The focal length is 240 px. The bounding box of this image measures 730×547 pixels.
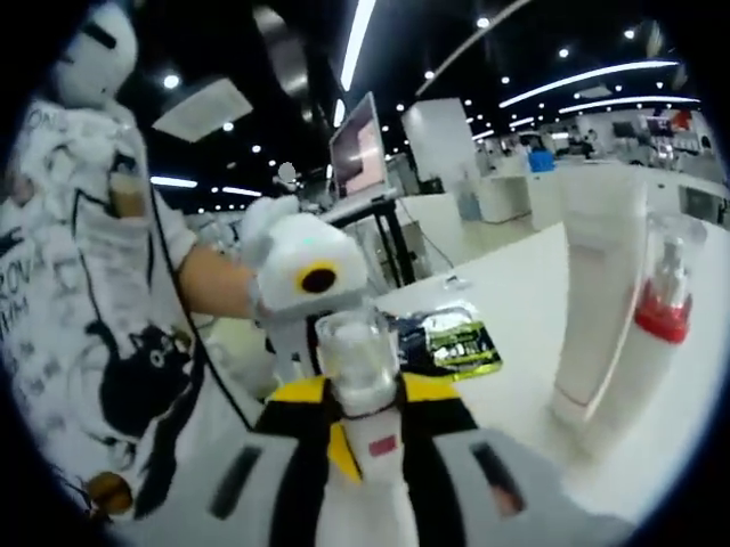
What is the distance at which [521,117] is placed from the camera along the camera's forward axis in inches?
137.12

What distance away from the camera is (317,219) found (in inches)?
6.25

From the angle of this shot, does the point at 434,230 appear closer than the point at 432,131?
Yes

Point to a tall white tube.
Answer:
(593, 295)

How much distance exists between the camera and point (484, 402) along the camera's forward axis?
176mm

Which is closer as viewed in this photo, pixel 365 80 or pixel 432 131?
pixel 365 80

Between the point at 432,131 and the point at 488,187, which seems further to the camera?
the point at 432,131

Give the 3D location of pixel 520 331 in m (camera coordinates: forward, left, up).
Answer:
(0.241, -0.189, -0.072)

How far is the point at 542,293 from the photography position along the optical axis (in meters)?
0.285

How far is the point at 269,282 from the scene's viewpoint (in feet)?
0.475

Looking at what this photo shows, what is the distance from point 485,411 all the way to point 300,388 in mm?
170

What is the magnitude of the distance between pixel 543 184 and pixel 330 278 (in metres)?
2.838

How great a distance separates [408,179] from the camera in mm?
4608

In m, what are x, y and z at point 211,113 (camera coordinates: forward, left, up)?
(1.851, 1.764, 1.825)

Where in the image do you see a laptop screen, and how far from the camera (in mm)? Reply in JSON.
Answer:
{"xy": [356, 155], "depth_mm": 575}

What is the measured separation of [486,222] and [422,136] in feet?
6.219

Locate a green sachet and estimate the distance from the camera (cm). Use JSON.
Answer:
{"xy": [456, 340], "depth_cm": 27.2}

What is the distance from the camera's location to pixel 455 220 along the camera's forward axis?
1996 millimetres

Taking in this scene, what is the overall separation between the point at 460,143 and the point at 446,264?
2856mm

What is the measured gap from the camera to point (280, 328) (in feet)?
0.551
